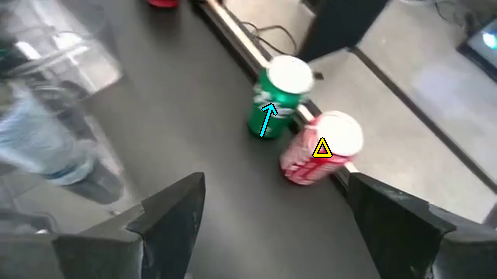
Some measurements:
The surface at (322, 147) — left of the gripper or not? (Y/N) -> N
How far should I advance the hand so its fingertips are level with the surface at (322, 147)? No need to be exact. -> around 16 cm
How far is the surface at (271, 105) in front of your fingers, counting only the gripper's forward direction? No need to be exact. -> around 21 cm
